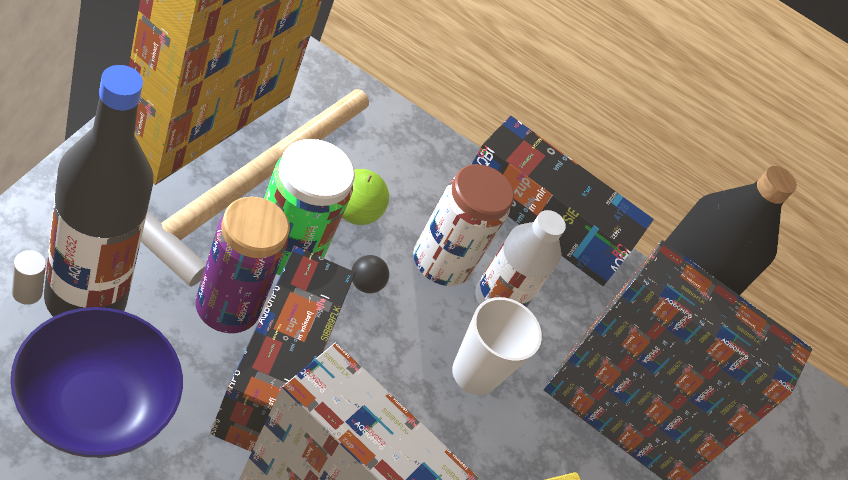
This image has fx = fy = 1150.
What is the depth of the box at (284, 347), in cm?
105.0
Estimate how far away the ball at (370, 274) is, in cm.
115.0
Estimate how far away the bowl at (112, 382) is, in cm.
96.2
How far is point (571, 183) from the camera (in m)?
1.275
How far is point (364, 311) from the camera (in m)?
1.173
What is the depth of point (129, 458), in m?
1.005
